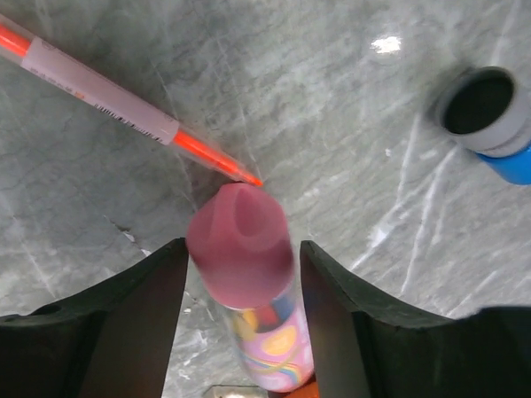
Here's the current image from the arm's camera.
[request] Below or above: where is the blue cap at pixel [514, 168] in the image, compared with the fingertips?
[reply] The blue cap at pixel [514, 168] appears above the fingertips in the image.
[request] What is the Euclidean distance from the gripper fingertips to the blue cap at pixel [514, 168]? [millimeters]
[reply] The fingertips are 123 mm from the blue cap at pixel [514, 168].
